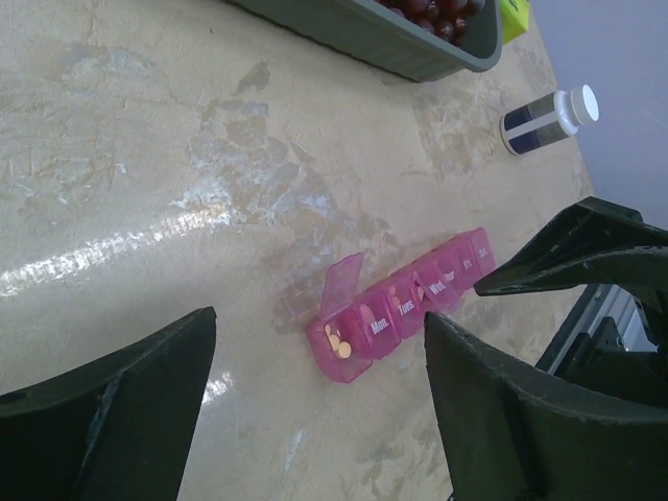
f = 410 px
(1) Okay, the small white bottle seen at <548, 117> versus pixel <448, 231>: which one's closer to the camera?
Solution: pixel <448, 231>
(2) Compute the depth of pixel <280, 194> in camera coordinates. (Unit: centimeters)
Solution: 25.3
(3) From where this photo was taken, how far away is pixel <398, 431> (centimeters)?
Solution: 28.2
